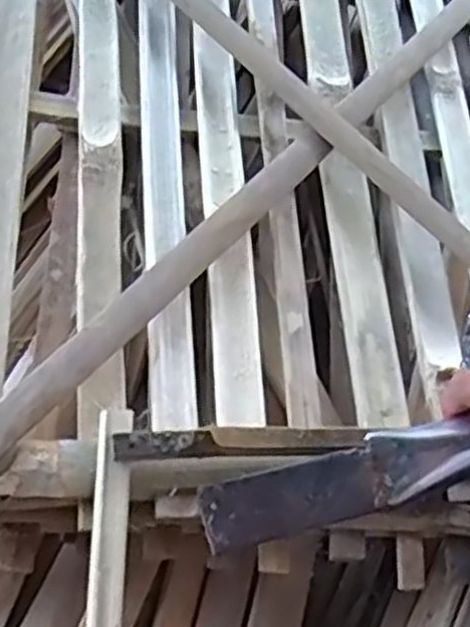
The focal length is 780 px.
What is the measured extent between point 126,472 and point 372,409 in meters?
0.16

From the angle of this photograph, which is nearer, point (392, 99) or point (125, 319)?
point (125, 319)

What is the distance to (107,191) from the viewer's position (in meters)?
0.50

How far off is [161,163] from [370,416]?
0.708ft

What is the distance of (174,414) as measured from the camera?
448mm

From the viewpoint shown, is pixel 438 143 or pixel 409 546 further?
pixel 438 143

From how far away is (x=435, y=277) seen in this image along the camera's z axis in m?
0.52

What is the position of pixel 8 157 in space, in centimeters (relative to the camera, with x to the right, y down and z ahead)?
(-14.0, -9.7, 49.3)

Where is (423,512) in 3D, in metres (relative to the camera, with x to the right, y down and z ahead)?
(0.113, 0.120, 0.466)

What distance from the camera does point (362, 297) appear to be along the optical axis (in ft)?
1.67

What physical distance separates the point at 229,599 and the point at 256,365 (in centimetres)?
14.2

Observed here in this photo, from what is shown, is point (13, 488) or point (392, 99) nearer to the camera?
point (13, 488)

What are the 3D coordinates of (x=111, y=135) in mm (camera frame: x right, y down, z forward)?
(-80, -117, 518)

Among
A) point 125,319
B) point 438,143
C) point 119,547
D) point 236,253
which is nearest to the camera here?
point 119,547

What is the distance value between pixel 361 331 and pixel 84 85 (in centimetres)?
24.9

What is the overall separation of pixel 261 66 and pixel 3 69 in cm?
17.3

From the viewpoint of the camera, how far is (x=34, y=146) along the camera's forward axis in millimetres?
547

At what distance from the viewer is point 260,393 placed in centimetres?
46.8

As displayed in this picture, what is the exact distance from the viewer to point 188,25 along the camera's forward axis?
22.29 inches

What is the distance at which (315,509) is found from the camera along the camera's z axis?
41.0 centimetres

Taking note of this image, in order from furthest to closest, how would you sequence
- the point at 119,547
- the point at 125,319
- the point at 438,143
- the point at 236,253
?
the point at 438,143 → the point at 236,253 → the point at 125,319 → the point at 119,547

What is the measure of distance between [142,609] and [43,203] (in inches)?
10.84

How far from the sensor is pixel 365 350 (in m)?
0.49
